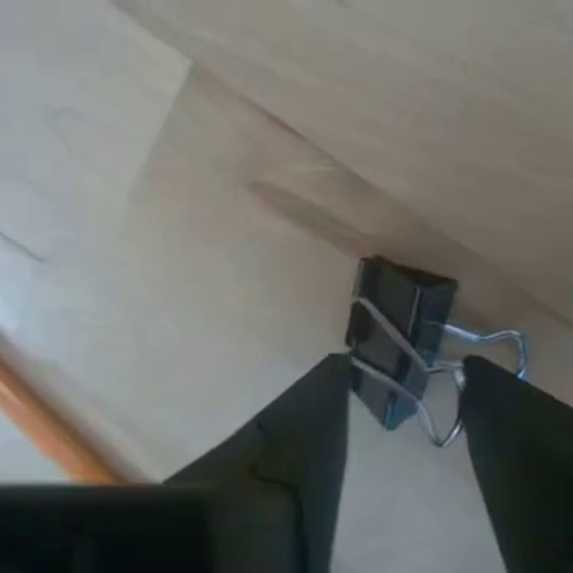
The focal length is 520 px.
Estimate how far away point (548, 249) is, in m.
0.108
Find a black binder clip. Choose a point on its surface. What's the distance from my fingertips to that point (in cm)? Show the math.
Where the fingertips would meet: pixel (413, 373), depth ≈ 10.9 cm
Black binder clip: pixel (403, 296), depth ≈ 10.4 cm
Ahead = object depth - fingertip depth = 10.4 - 10.9 = -0.5 cm
Right of the fingertips ≈ -0.2 cm
Down from the fingertips ≈ -1.6 cm
Total distance = sqrt(ahead^2 + right^2 + down^2) = sqrt((-0.5)^2 + (-0.2)^2 + (-1.6)^2) = 1.7 cm
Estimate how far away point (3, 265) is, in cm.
14.5
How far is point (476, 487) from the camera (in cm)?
13.0
